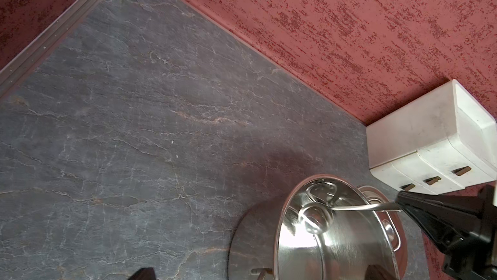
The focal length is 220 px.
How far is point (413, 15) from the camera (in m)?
0.539
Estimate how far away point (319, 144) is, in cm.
65.6
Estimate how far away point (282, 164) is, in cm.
55.3
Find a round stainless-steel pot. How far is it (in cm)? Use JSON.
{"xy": [296, 272], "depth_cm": 46.6}
